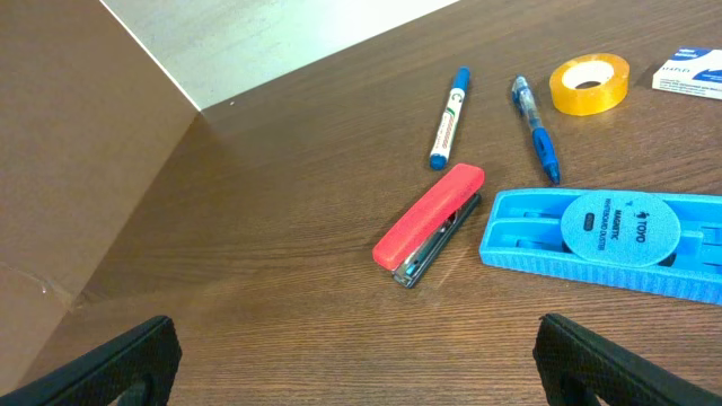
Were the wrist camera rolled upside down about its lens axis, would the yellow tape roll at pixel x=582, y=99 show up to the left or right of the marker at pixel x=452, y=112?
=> Left
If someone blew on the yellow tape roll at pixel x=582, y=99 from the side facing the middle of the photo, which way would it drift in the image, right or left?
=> Right
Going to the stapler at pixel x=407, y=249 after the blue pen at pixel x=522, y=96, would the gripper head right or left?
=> Left
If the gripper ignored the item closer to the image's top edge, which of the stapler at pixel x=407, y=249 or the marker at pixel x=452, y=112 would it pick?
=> The stapler
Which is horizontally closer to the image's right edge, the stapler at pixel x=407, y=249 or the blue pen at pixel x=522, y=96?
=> The blue pen
